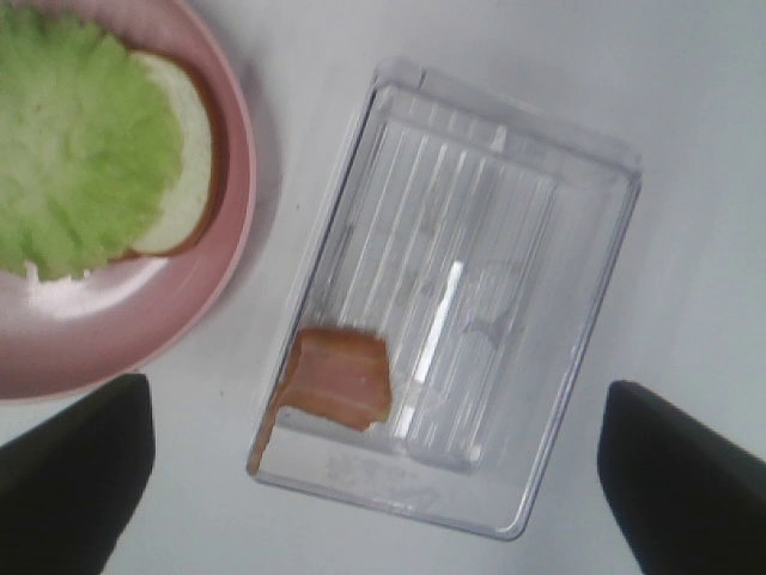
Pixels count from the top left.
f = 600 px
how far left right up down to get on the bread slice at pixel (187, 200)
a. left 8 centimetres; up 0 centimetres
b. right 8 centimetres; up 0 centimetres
a. left 8 centimetres; up 0 centimetres
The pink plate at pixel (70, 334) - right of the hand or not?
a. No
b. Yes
a. No
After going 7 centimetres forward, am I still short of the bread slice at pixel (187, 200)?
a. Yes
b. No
a. Yes
